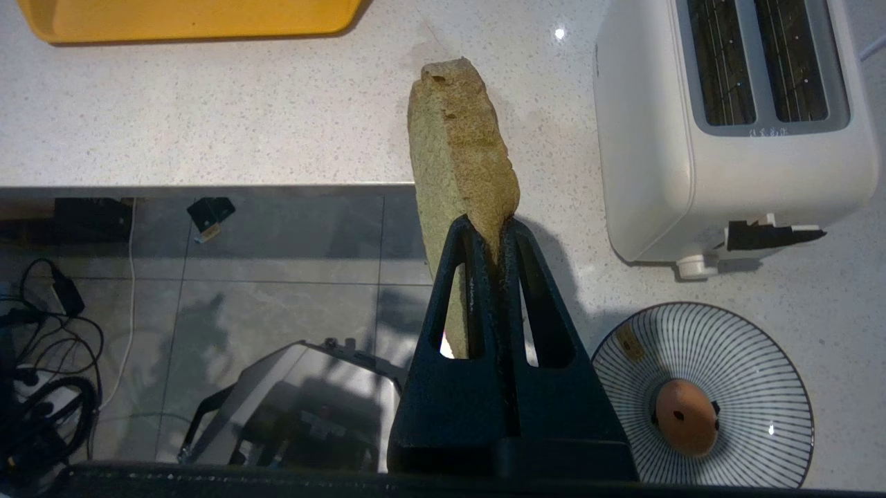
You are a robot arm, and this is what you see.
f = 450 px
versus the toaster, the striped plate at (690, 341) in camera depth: farther
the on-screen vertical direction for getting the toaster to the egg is down
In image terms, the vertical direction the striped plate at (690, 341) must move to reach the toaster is up.
